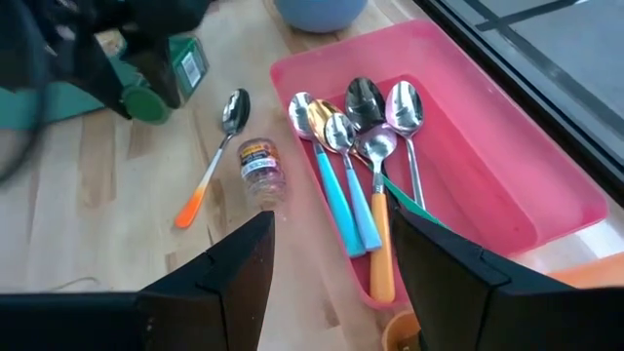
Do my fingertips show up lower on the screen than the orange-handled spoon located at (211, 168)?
Yes
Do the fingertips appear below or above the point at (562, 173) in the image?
Below
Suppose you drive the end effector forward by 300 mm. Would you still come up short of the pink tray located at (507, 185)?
No
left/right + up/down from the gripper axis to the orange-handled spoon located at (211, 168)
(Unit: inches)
Left 4.6 in, then down 2.3 in
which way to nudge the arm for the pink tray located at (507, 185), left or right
Right
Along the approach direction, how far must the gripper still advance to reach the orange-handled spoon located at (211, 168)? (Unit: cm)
22.5 cm
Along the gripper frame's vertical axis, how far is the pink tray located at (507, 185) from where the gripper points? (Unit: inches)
Down 2.4 in
